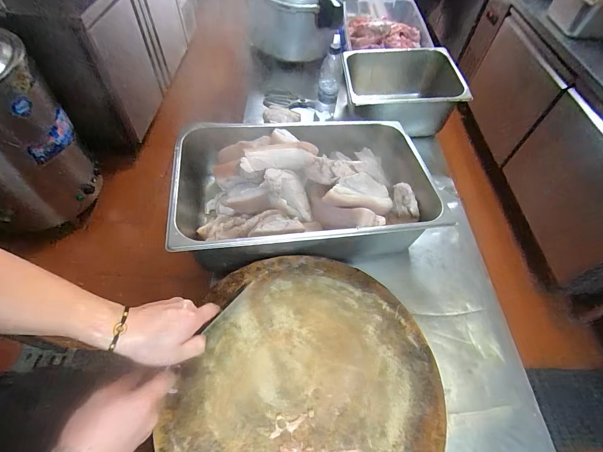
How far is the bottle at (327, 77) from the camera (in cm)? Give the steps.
Opposite edges: (337, 35), (325, 119)
True size: about 25.4 cm
Size in the image = sqrt((337 - 325)^2 + (119 - 35)^2) = 85 px
Focal length: about 300 px
Depth = focal length * true size / size in the image = 300 * 25.4 / 85 = 89.6 cm
